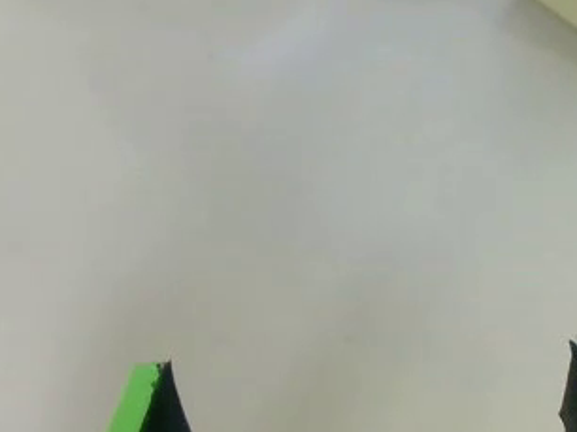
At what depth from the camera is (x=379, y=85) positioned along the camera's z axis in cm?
32.2

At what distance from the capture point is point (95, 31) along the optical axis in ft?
1.019

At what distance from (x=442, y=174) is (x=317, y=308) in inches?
3.52

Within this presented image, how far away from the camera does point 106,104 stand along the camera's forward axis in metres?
0.314

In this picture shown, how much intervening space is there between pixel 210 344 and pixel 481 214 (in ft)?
0.488

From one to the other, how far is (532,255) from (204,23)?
0.201m

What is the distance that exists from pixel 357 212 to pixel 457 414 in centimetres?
12.0

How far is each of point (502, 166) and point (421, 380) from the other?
0.116 meters

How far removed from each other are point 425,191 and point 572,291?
9.9cm

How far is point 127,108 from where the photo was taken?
12.41 inches

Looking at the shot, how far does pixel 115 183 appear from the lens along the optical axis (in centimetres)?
31.8

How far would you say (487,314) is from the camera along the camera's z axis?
338 millimetres

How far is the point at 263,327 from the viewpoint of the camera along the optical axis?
330 millimetres

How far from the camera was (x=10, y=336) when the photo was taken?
322 millimetres

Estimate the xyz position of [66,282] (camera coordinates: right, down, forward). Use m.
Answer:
(-0.108, 0.032, 0.321)

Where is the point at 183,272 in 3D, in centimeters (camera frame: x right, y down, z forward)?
(-5.0, 2.7, 32.5)

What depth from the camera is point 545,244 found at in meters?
0.336

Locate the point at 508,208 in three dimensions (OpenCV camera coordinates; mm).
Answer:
(110, -3, 333)
